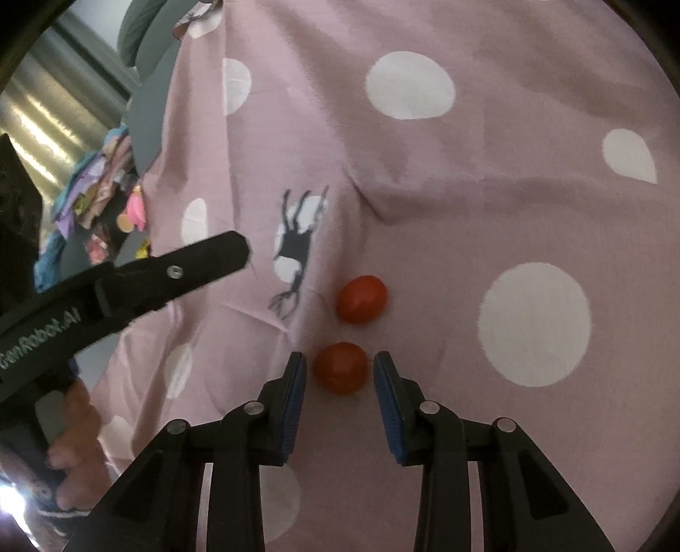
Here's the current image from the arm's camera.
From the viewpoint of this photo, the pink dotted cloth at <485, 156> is 5 inches away.
